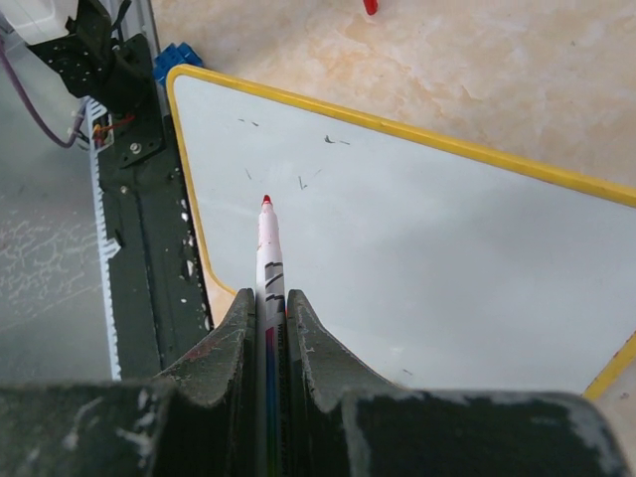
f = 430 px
depth to point x=61, y=126 (cm) ... 59.1
deeper object, point x=556, y=80 vs point x=516, y=238 ... point x=556, y=80
depth at point x=45, y=140 (cm) ... 59.5
point x=322, y=76 camera range (cm) ... 46.5
distance from camera to point x=561, y=110 (cm) ... 37.2
point x=252, y=167 z distance from camera (cm) ... 28.3
3D distance between point x=45, y=140 and point x=322, y=76 (cm) ... 42.3
